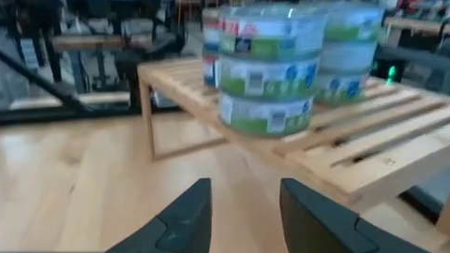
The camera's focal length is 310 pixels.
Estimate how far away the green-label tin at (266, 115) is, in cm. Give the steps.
Real size ~ 8.5 cm
Edges: (221, 113), (310, 118)
Apparent size = sqrt((310 - 221)**2 + (118 - 113)**2) = 89 px
Depth = focal length * real size / apparent size = 310 * 8.5 / 89 = 29.6 cm
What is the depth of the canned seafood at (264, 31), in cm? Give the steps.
Real size ~ 8.5 cm
Edges: (222, 31), (323, 31)
Apparent size = 323 - 222 = 101 px
Depth = focal length * real size / apparent size = 310 * 8.5 / 101 = 26.1 cm
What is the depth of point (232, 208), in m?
0.45
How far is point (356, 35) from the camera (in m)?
0.31
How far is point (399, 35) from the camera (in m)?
3.76
